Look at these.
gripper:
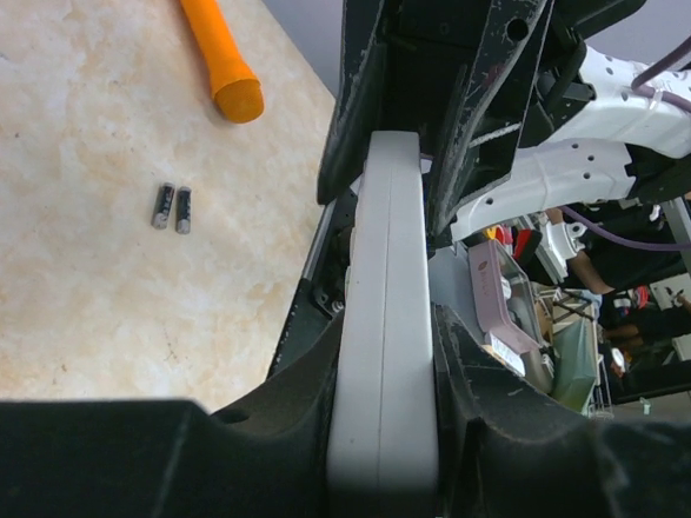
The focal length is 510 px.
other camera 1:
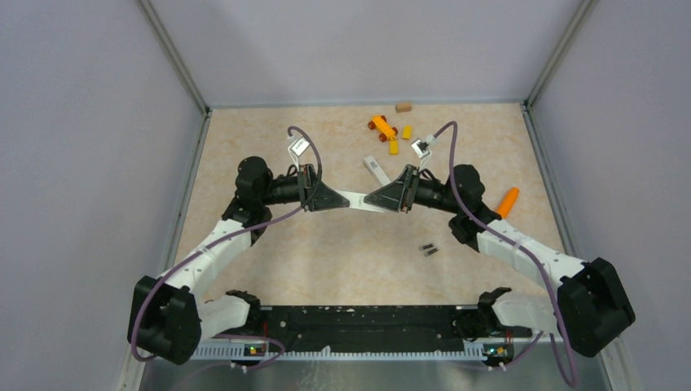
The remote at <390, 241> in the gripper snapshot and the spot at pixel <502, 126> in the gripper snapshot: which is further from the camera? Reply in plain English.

Comparing the spot at pixel <502, 126> in the gripper snapshot and the remote at <390, 241> in the gripper snapshot, the more distant object is the spot at pixel <502, 126> in the gripper snapshot.

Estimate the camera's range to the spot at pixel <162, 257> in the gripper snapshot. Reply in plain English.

The distance from the camera to the spot at pixel <162, 257> in the gripper snapshot is 421mm.

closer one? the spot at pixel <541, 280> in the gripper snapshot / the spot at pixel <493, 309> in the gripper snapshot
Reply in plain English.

When the spot at pixel <541, 280> in the gripper snapshot and the spot at pixel <493, 309> in the gripper snapshot are compared by distance to the camera, the closer is the spot at pixel <493, 309> in the gripper snapshot.

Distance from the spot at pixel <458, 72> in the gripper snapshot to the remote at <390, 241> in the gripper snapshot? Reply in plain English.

The segment joining the remote at <390, 241> in the gripper snapshot and the spot at pixel <458, 72> in the gripper snapshot has a length of 118mm.

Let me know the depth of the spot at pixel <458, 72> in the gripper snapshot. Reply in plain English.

From the lens, the spot at pixel <458, 72> in the gripper snapshot is about 217mm away.

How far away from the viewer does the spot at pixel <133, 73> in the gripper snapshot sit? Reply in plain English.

From where the picture was taken, the spot at pixel <133, 73> in the gripper snapshot is about 459mm away.

